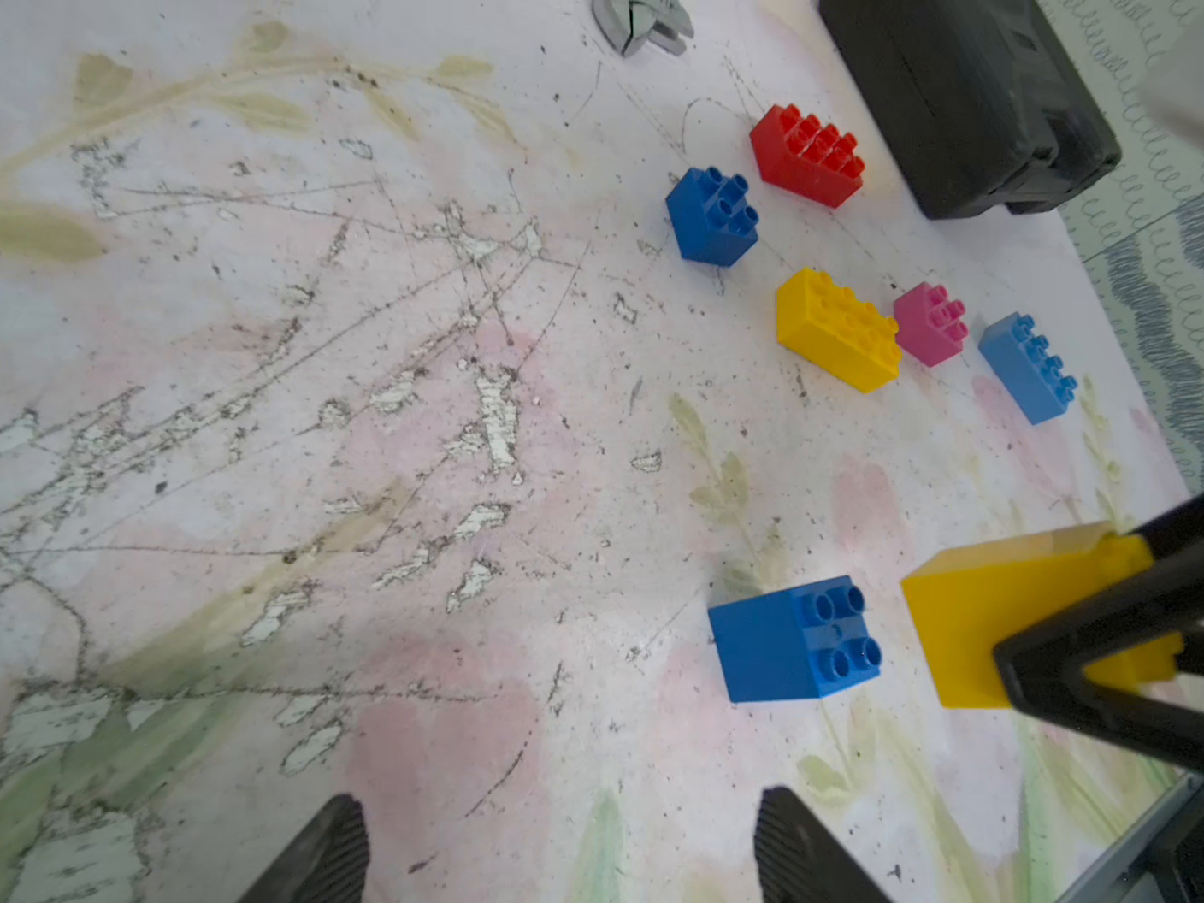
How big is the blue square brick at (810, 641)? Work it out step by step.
Actual size ≈ 4.8 cm
Opposite edges: (721, 663), (866, 628)
Size in the image = √((866 − 721)² + (663 − 628)²) = 149 px
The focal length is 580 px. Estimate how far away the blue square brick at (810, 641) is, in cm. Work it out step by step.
Depth = focal length × actual size / size in the image = 580 × 4.8 / 149 = 18.7 cm
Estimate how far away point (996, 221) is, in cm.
47.1
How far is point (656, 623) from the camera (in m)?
0.199
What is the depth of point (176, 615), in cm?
13.6
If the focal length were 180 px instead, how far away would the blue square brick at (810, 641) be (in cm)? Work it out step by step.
Depth = focal length × actual size / size in the image = 180 × 4.8 / 149 = 5.8 cm
